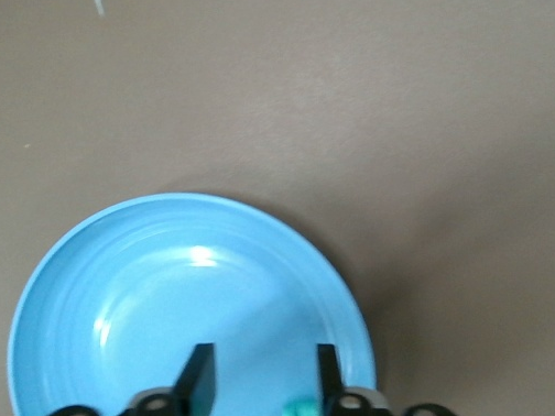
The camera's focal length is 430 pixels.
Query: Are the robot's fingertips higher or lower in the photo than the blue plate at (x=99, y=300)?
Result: lower
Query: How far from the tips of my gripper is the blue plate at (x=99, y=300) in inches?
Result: 5.0 in
